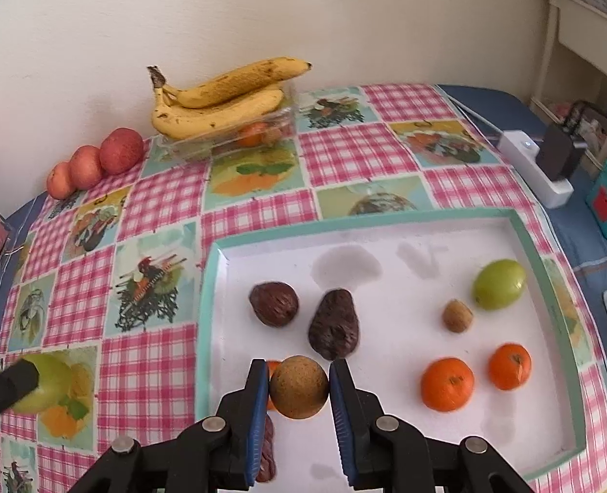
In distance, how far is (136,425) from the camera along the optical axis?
0.645 feet

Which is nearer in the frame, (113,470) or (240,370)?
(113,470)

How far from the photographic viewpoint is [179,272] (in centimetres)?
28.4

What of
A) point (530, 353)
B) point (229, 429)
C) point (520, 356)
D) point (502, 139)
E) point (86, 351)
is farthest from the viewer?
point (502, 139)

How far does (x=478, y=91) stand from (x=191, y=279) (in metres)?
0.57

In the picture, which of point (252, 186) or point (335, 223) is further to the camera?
point (252, 186)

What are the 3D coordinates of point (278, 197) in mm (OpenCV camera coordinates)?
(-26, -52, 310)

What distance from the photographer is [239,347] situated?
227 mm

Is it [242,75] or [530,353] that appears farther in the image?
[242,75]

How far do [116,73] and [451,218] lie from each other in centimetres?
53.5

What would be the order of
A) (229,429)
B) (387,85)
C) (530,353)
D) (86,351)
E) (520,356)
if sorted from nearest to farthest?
(229,429) → (520,356) → (530,353) → (86,351) → (387,85)

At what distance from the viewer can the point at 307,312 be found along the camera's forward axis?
0.24 meters

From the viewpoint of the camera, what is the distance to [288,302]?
21.6 cm

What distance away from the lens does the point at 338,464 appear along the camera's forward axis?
0.17m

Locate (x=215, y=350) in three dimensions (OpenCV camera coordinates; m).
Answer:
(-0.072, 0.082, 0.222)

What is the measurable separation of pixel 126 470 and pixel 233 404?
4.2 cm

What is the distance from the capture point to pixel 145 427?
0.640 ft

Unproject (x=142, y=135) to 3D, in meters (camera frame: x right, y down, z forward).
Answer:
(-0.292, -0.217, 0.468)

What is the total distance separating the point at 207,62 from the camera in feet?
1.30

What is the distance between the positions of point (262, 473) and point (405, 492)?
0.15 m

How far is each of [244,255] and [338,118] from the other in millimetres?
258

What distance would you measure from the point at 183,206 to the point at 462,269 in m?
0.30

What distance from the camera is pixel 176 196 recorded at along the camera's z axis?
344 mm
